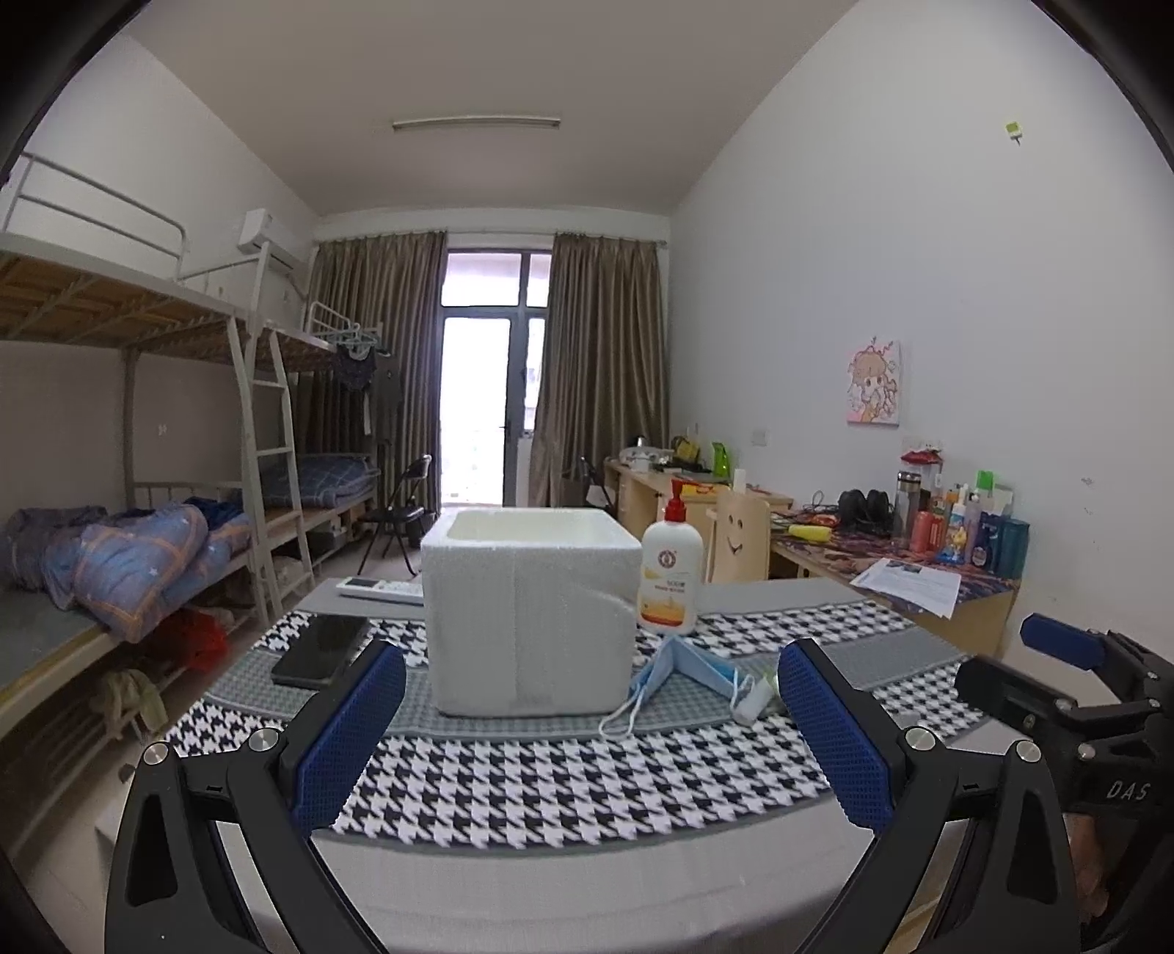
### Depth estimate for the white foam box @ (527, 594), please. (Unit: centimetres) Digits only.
35.1

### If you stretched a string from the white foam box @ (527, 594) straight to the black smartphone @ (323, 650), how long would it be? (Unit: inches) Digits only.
10.7

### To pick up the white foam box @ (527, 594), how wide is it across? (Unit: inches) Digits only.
6.7

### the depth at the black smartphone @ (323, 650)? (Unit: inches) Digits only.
16.6

